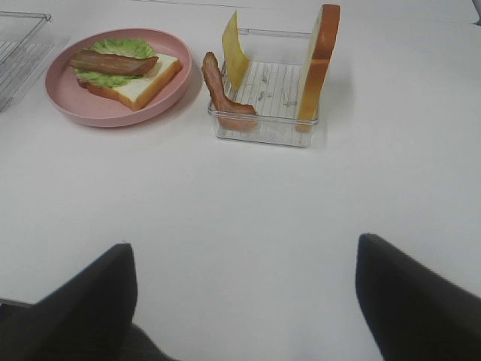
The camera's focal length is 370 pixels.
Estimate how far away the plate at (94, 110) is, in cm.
51.6
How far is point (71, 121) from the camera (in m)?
0.509
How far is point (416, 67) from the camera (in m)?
0.568
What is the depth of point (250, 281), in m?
0.361
